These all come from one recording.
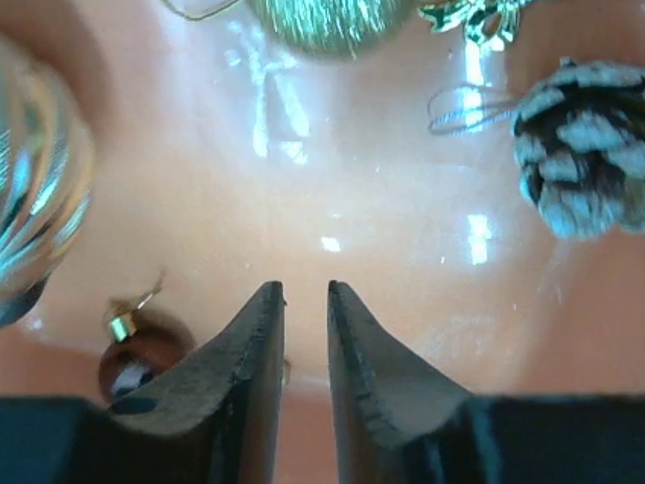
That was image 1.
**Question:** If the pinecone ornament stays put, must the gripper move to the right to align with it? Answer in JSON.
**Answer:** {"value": true}

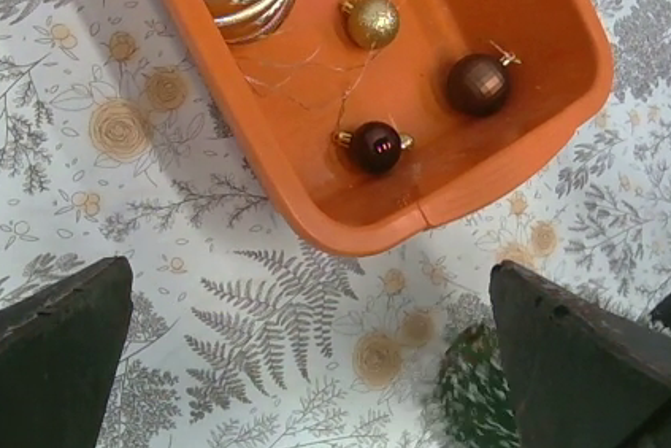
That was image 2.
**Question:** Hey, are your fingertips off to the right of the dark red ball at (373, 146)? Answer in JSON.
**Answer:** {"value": false}

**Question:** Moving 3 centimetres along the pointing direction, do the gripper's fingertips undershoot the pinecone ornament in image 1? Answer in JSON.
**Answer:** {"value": false}

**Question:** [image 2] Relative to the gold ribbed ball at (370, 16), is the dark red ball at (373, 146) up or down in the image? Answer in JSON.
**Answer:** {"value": "down"}

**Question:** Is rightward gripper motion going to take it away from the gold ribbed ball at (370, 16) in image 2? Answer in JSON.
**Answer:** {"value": false}

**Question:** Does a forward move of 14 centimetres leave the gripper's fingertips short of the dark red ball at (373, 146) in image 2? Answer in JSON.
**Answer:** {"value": true}

